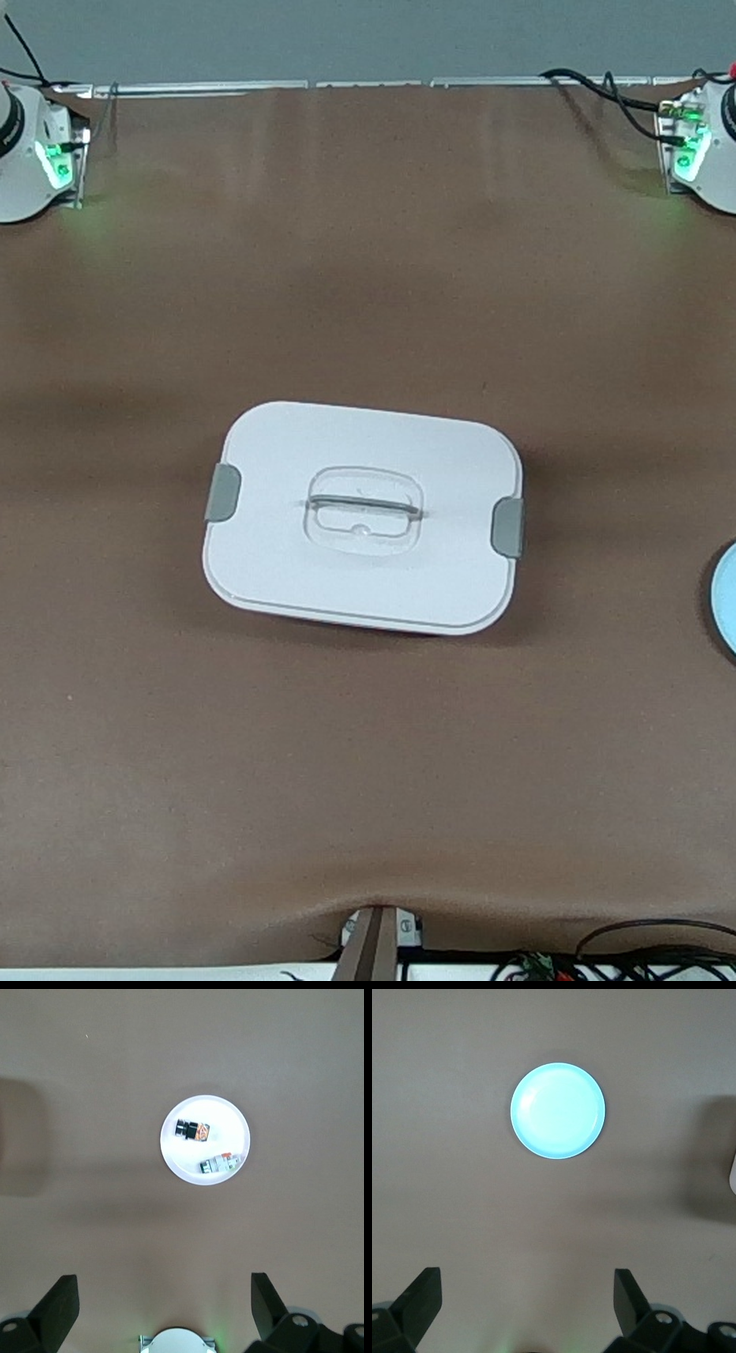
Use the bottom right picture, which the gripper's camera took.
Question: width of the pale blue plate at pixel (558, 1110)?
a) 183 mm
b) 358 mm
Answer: a) 183 mm

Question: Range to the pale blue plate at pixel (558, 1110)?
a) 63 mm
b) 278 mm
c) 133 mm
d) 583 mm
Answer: d) 583 mm

